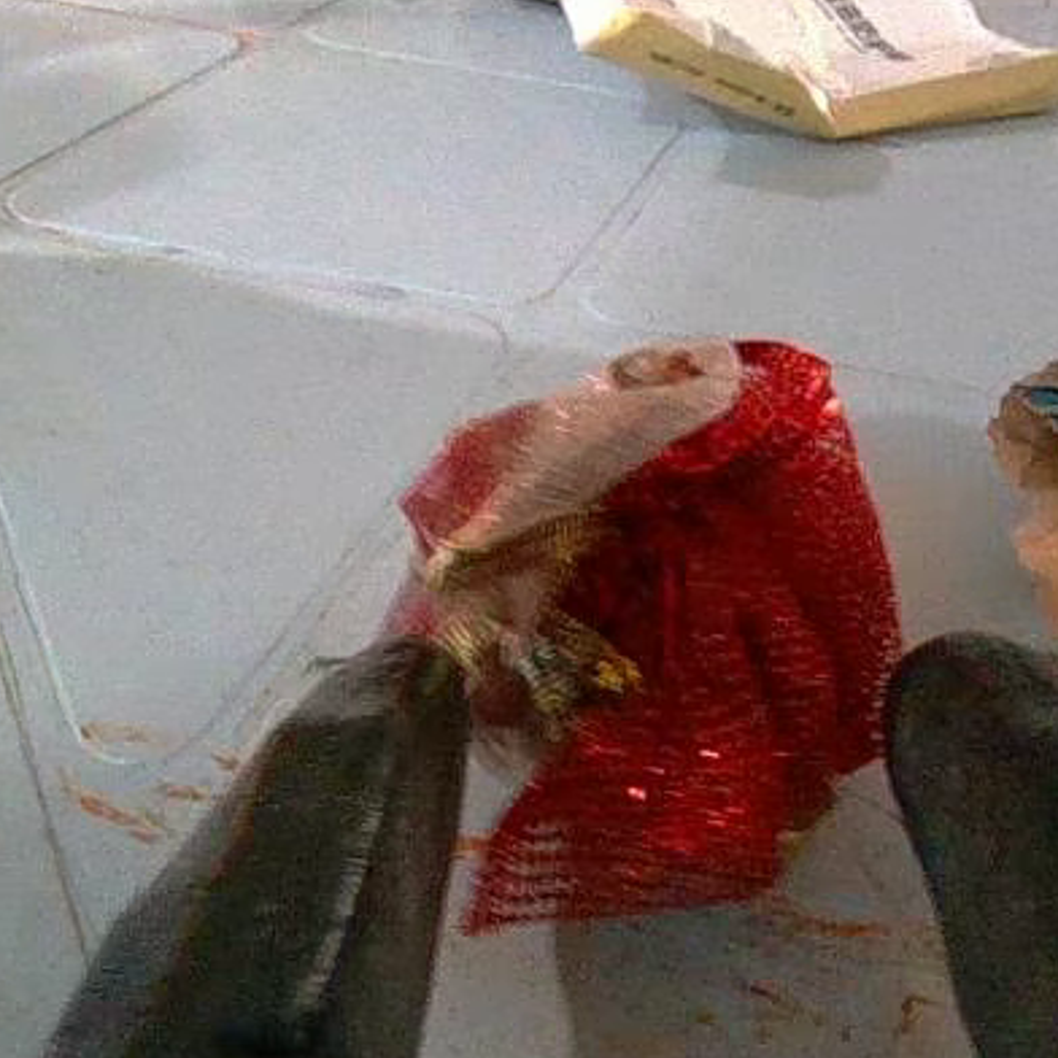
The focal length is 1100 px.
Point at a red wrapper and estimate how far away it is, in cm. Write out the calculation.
Location: (657, 581)
Edges: (590, 385), (716, 901)
Size in the image = √((716 − 590)² + (901 − 385)²) = 531 px
True size ≈ 5.5 cm
Depth = focal length × true size / size in the image = 1100 × 5.5 / 531 = 11.4 cm
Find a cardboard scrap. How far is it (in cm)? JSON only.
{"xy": [824, 82], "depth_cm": 27.7}
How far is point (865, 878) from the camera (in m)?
0.11
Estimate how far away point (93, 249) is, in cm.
19.8
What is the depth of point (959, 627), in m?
0.15
